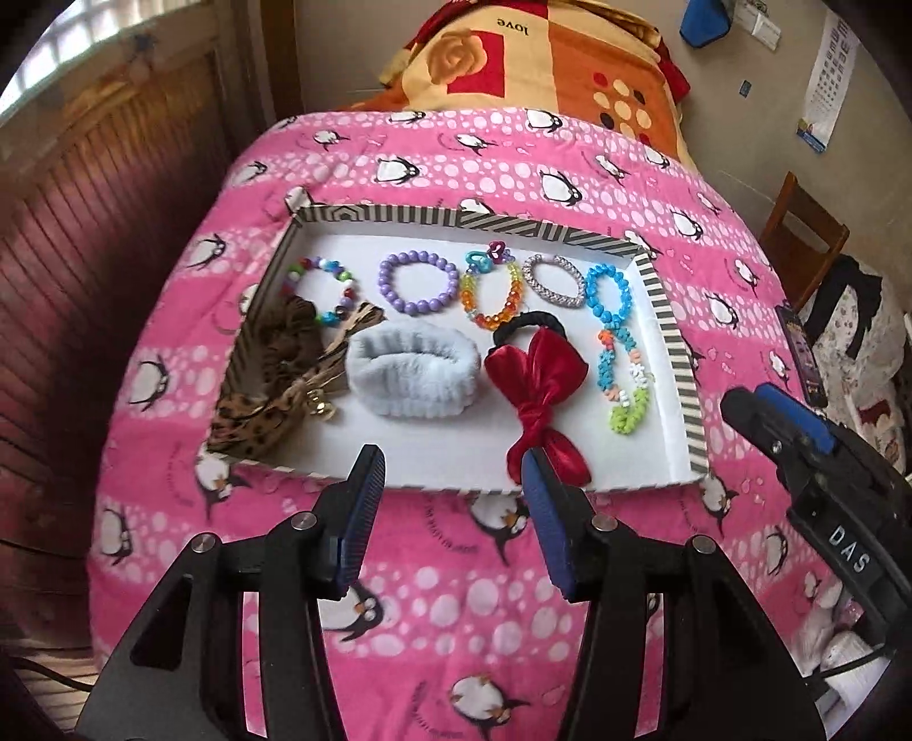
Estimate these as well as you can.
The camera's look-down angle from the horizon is 63°.
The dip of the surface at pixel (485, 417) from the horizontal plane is 0°.
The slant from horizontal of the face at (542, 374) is 26°.
